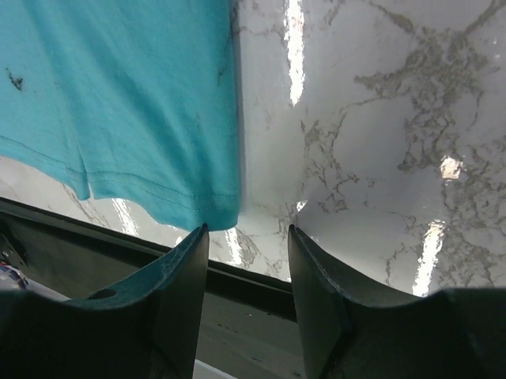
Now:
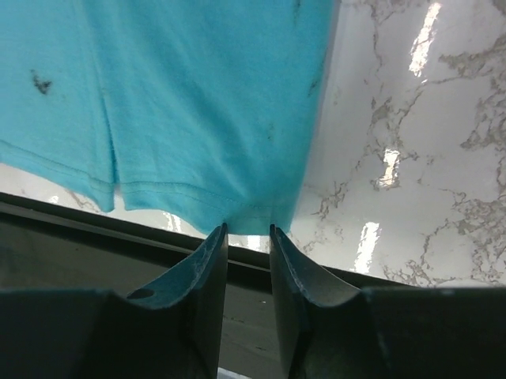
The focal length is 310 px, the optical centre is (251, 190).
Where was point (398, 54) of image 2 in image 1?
[314, 78]
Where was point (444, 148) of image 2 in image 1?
[382, 170]
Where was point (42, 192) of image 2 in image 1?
[61, 208]
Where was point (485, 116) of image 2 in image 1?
[416, 137]
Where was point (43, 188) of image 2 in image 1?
[62, 204]
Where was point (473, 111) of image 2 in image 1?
[402, 132]
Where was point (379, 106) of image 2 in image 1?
[308, 129]
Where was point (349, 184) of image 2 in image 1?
[299, 205]
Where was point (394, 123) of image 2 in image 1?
[327, 146]
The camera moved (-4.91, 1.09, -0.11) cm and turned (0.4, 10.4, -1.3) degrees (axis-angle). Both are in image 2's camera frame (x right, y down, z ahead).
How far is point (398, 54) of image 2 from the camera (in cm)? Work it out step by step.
In image 1: (314, 78)
Lens distortion: small
Without the rotation = (314, 78) rotated by (-0.4, -10.4, 1.3) degrees = (259, 84)
Shift in x = 259 − 398 = -139 px
Pixels from centre = 259 − 251 = 8 px
Depth = (focal length × move right − pixels from centre × move ahead) / shift = (310 × (-4.91) − 8 × (-0.11)) / (-139) = (-1522.1 − (-0.88)) / (-139) = -1521.22 / (-139) = 10.9 cm
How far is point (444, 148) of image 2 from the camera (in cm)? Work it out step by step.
In image 1: (382, 170)
Lens distortion: small
Without the rotation = (382, 170) rotated by (-0.4, -10.4, 1.3) degrees = (320, 175)
Shift in x = 320 − 444 = -124 px
Pixels from centre = 320 − 251 = 69 px
Depth = (focal length × move right − pixels from centre × move ahead) / shift = (310 × (-4.91) − 69 × (-0.11)) / (-124) = (-1522.1 − (-7.59)) / (-124) = -1514.51 / (-124) = 12.2 cm
